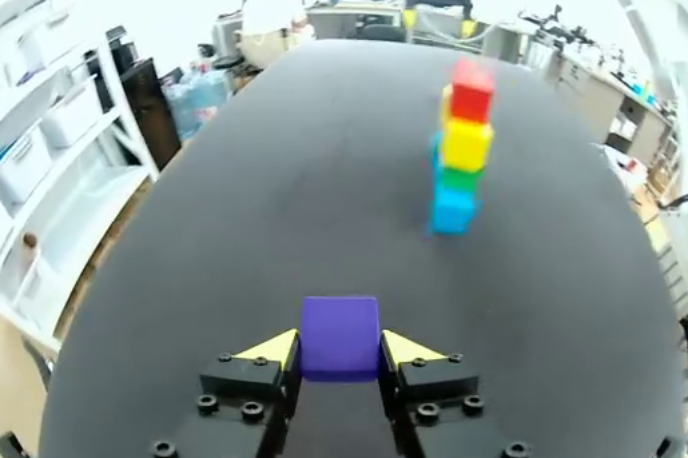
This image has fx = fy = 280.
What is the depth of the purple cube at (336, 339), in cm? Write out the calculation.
Actual span ≈ 3.0 cm
Opposite edges: (299, 339), (380, 339)
Apparent span = 380 - 299 = 81 px
Depth = focal length * actual span / apparent span = 280 * 3.0 / 81 = 10.4 cm
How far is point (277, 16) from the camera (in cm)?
156.0
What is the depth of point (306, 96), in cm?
40.9
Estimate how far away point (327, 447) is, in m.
0.129
